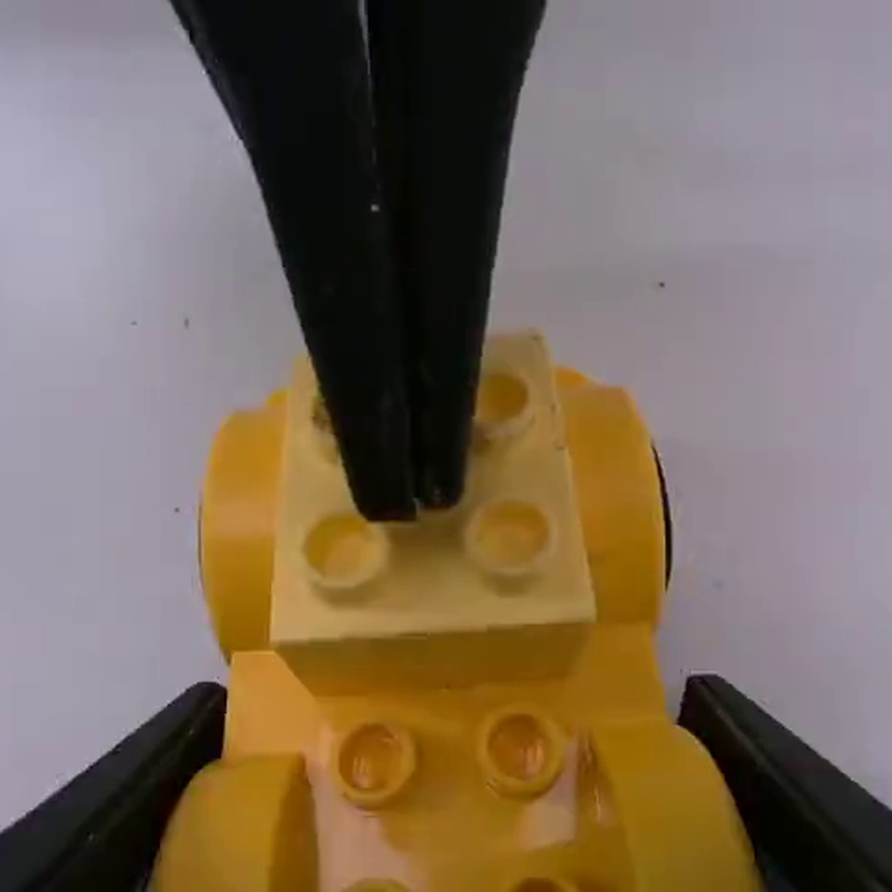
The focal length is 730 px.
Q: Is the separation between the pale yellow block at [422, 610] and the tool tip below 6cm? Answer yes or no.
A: Yes
